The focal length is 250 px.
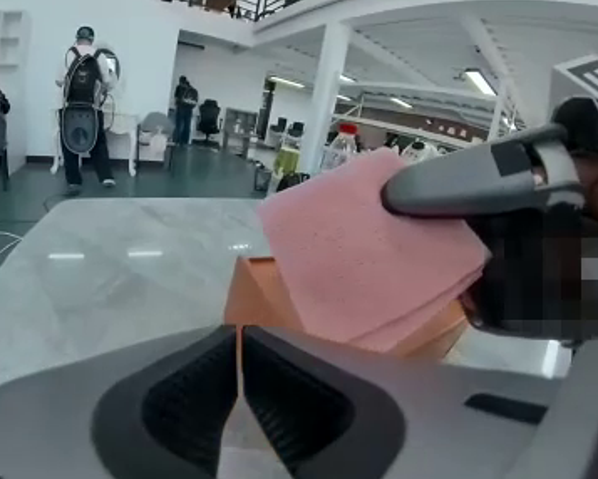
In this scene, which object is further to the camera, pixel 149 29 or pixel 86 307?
pixel 149 29

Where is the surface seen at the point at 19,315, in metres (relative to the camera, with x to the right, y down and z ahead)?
(-0.264, 0.089, 0.153)

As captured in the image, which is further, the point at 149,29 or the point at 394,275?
the point at 149,29

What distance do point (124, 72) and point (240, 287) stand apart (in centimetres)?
330.4

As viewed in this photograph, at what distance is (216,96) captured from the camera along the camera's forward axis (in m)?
4.42

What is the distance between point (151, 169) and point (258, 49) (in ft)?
11.54

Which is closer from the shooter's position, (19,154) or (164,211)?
(164,211)

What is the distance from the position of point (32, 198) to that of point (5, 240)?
2.298 feet

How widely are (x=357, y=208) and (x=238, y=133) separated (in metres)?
5.47

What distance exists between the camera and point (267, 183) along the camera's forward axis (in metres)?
3.24

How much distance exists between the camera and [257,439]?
0.553 ft

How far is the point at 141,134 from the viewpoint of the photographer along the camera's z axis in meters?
2.38

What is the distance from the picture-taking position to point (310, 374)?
0.08m

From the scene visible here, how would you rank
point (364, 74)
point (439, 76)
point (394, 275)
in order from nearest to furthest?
point (394, 275)
point (439, 76)
point (364, 74)

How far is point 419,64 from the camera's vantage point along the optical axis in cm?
369.8

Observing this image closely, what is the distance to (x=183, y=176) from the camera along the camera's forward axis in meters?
2.89

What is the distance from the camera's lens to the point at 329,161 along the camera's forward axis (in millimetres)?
474

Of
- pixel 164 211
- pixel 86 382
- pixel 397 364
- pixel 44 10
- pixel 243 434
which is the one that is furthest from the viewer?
pixel 44 10

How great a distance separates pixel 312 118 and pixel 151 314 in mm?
3353

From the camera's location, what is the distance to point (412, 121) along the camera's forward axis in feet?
16.93

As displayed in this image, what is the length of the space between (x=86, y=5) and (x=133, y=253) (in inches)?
134.53

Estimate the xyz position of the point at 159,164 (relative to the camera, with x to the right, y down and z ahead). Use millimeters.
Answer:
(-1830, -982, 2920)

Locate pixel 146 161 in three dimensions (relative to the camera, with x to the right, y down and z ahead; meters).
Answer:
(-1.945, -0.992, 2.761)
